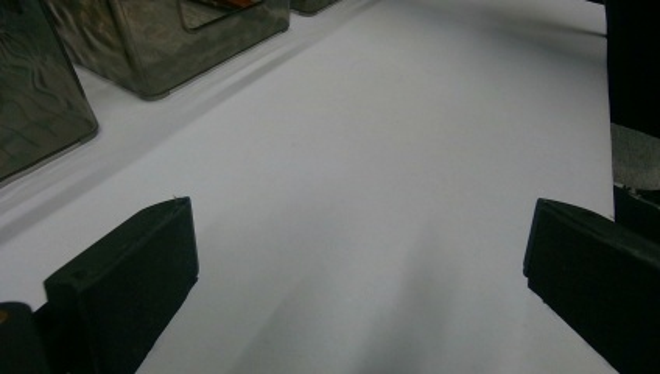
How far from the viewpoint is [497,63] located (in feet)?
0.956

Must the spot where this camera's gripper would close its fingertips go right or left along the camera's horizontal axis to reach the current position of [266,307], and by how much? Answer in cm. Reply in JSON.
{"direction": "left", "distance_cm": 3.5}

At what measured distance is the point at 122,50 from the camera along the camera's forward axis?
0.185 meters

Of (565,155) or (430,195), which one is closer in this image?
(430,195)

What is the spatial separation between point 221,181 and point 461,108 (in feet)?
0.560

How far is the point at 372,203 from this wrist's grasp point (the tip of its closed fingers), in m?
0.060

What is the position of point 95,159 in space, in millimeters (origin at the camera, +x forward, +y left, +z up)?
(171, 119, 14)

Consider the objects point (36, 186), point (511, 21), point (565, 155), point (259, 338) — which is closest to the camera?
point (259, 338)

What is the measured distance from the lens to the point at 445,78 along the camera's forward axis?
0.263m

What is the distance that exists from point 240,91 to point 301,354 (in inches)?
6.58

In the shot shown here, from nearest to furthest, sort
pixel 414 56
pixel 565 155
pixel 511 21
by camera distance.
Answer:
pixel 565 155, pixel 414 56, pixel 511 21

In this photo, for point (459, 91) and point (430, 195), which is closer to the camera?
point (430, 195)

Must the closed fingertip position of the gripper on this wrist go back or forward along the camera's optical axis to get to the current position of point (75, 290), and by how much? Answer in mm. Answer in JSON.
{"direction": "back", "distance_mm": 61}

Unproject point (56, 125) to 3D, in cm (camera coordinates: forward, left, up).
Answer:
(16.2, 13.1, 2.9)

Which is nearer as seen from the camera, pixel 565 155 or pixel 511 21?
pixel 565 155

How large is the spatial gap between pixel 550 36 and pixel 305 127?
0.302 metres

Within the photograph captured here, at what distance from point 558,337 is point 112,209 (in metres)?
0.198

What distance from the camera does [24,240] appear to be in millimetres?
138

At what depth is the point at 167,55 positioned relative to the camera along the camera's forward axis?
0.657ft

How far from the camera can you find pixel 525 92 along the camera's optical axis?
263 millimetres

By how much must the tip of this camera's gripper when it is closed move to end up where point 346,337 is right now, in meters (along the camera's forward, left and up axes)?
(0.014, 0.004, -0.050)

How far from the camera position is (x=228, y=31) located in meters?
0.233

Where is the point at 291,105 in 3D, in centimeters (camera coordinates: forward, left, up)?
(21.9, 2.4, 5.2)

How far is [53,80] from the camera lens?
0.152m

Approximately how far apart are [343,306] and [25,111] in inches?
6.39

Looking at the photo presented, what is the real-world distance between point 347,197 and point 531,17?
0.354 metres

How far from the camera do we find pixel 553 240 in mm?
78
